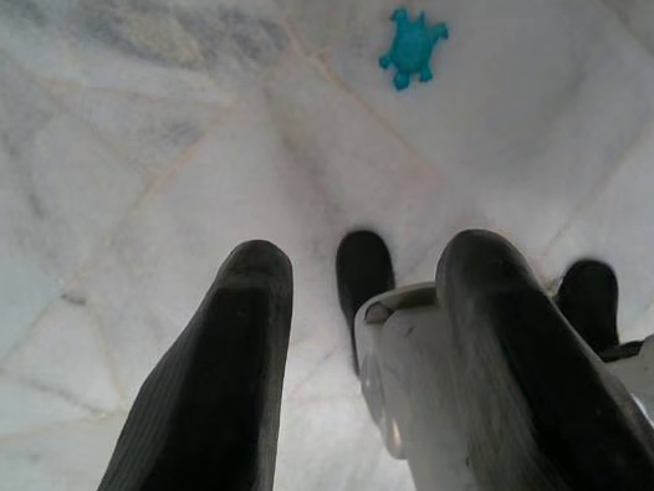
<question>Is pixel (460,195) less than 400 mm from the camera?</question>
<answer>No</answer>
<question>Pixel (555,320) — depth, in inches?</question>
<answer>~2.9 in</answer>
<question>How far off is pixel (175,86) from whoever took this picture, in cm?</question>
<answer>~63.0 cm</answer>
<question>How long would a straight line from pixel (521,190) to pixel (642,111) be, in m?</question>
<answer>~0.181 m</answer>
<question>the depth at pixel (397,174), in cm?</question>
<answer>~63.2 cm</answer>
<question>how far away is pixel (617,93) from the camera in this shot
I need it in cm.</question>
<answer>~62.8 cm</answer>
